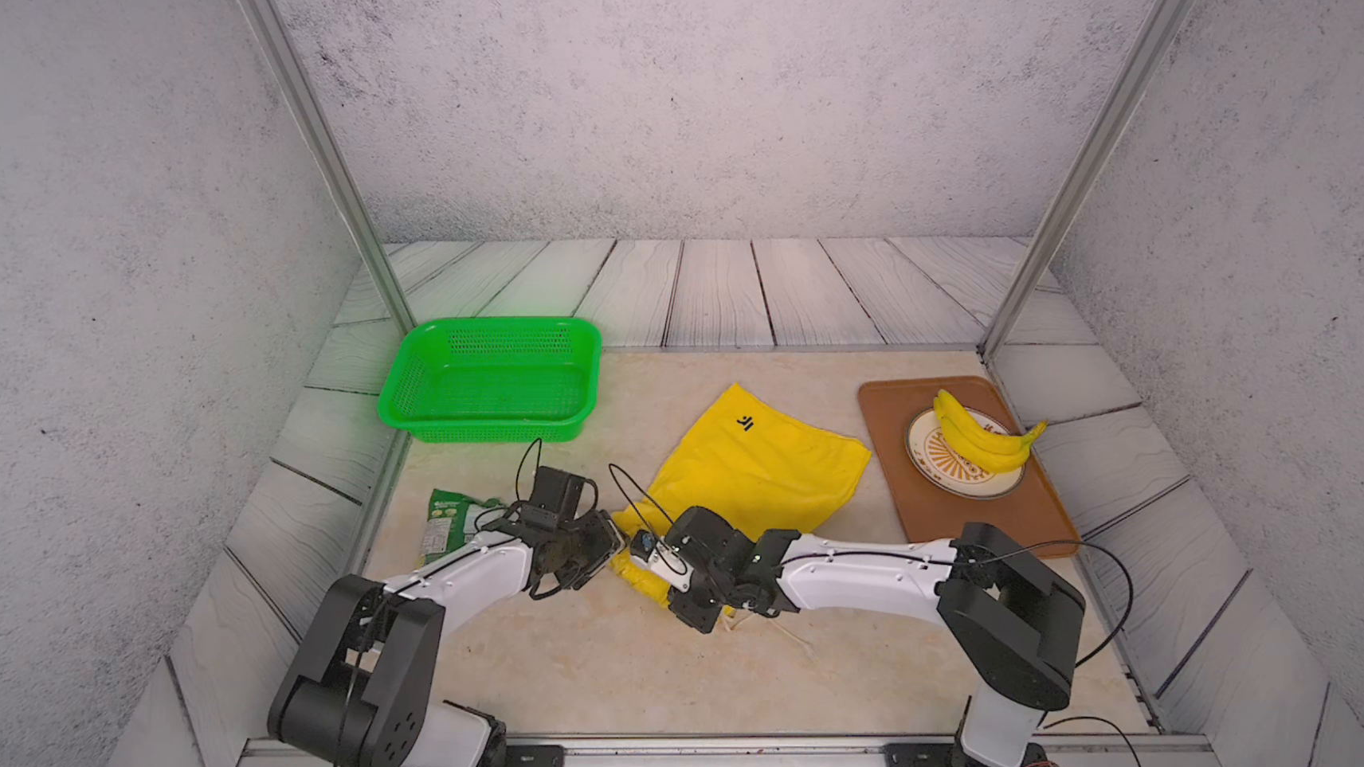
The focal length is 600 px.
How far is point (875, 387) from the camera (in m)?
1.180
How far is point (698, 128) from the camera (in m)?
0.929
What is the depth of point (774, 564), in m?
0.626
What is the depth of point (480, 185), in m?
1.001
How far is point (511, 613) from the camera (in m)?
0.885
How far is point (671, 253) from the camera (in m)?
1.100
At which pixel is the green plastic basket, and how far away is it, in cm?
(447, 380), 118.0 cm
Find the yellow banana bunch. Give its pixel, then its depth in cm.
(1008, 454), 100.6 cm
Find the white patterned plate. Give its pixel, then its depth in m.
(930, 451), 1.058 m
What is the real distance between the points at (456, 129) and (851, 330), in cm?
81.8
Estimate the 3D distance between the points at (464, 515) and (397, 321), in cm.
44.9
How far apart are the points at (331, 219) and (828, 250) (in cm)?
84.9
